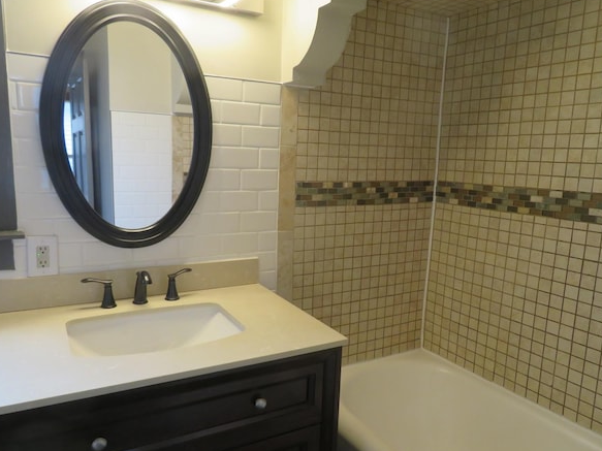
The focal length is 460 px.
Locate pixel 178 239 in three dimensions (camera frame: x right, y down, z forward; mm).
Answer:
(-446, 53, 1679)

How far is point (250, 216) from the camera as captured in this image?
1.82m

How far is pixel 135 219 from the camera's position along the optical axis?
5.17 ft

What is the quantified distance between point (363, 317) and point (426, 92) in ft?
3.61

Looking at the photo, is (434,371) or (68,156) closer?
(68,156)

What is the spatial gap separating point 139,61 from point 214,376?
3.40ft

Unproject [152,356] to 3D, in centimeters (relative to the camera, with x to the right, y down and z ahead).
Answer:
(-38, 34, 118)

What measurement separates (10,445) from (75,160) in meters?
0.84

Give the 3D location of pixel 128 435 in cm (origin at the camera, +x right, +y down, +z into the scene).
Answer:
(-41, 50, 109)

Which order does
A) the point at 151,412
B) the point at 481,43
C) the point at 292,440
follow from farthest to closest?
the point at 481,43 → the point at 292,440 → the point at 151,412

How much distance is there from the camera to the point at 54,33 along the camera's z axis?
1404 mm

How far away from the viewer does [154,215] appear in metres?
1.61

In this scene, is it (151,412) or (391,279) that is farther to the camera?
(391,279)

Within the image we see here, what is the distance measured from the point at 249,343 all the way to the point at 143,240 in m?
0.57

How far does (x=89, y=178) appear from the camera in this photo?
1.48m

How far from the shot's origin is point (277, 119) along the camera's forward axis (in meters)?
1.82

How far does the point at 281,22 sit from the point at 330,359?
1.25m

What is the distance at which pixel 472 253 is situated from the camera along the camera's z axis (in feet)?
6.96

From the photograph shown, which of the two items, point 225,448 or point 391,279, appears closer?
point 225,448

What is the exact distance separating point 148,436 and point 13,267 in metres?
0.72

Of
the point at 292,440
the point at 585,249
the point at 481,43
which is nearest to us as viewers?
the point at 292,440

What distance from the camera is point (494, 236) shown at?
6.62 ft

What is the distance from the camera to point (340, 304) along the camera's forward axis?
211 centimetres
